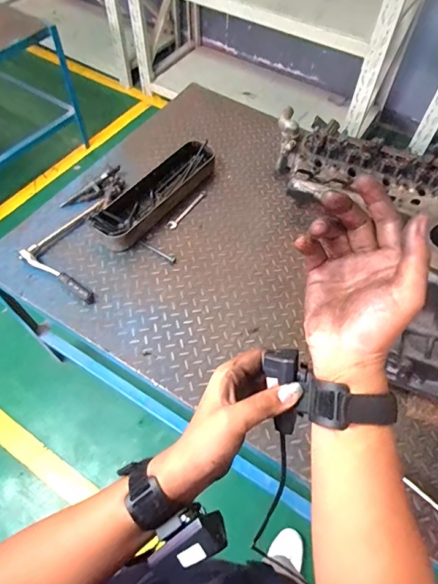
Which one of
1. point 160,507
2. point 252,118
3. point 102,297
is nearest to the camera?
point 160,507

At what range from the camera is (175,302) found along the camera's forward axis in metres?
1.016

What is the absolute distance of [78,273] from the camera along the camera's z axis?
3.398 ft

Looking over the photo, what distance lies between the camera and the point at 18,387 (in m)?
1.585

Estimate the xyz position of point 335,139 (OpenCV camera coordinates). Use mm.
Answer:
(356, -468, 1176)

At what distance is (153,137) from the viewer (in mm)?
1264

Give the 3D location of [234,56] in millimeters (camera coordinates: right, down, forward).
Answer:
(93, -1398, 2262)

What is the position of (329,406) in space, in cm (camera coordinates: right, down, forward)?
(8.6, 8.9, 31.2)

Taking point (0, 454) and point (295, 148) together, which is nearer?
point (295, 148)

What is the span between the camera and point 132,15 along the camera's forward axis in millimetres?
1820

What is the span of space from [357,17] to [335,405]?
2.063 meters

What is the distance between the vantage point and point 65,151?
198.3 centimetres

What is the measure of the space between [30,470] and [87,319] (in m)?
0.718

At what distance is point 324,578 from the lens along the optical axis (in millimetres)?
315

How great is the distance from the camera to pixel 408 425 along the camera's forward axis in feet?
2.898

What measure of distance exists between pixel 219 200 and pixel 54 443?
108.5 centimetres

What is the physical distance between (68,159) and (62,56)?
528 mm

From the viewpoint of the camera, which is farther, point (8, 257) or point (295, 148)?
point (295, 148)

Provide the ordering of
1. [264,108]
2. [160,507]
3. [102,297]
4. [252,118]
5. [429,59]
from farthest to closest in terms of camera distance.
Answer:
1. [264,108]
2. [429,59]
3. [252,118]
4. [102,297]
5. [160,507]

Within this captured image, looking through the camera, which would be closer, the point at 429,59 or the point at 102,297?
the point at 102,297

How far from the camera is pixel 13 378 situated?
158.6 cm

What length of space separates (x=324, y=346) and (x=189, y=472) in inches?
6.16

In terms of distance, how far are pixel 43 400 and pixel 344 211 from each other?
5.138 feet
